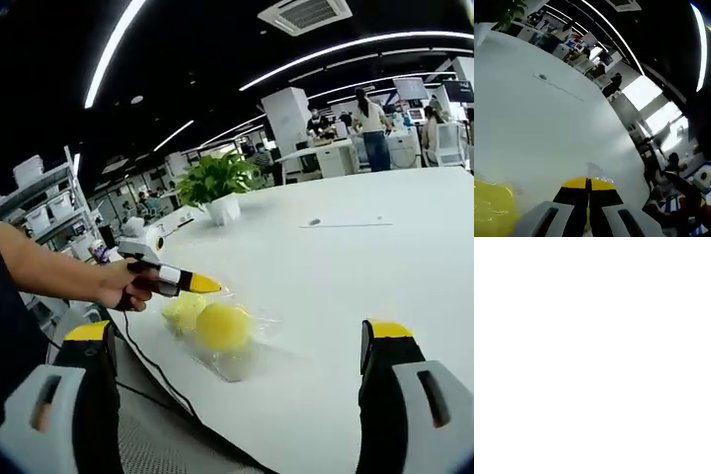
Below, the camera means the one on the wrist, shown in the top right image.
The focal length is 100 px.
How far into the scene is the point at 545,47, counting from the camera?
6.2 feet.
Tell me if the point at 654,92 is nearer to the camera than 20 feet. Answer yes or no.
Yes.
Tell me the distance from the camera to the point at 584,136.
1.1 feet.
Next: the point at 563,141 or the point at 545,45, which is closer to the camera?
The point at 563,141.
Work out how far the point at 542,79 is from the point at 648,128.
15.3 feet.
